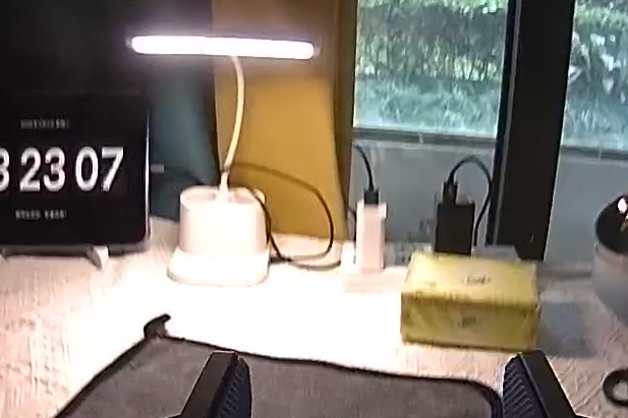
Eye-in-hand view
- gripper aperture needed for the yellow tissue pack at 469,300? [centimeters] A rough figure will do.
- 12 centimeters wide.
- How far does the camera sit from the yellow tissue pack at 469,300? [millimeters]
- It's 522 millimeters away.
